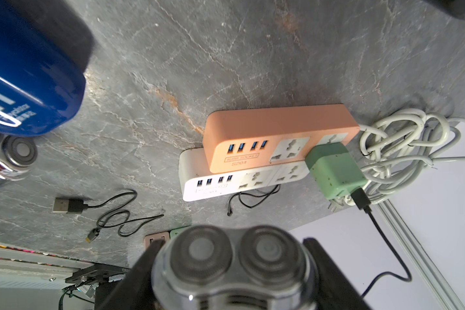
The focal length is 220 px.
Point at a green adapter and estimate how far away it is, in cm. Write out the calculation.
Pixel: (334, 168)
Edge pixels: (315, 181), (352, 158)
Span in pixels = sqrt((352 - 315)^2 + (181 - 158)^2) = 44 px
Actual span ≈ 4.4 cm
Distance from the camera = focal length * actual span / span in pixels = 220 * 4.4 / 44 = 22.0 cm
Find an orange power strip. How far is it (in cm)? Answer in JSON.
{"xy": [256, 137], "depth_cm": 18.2}
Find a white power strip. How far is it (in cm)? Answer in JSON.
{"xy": [204, 185], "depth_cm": 21.8}
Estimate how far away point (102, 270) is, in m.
0.41
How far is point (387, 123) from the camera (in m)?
0.29
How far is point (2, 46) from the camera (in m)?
0.09
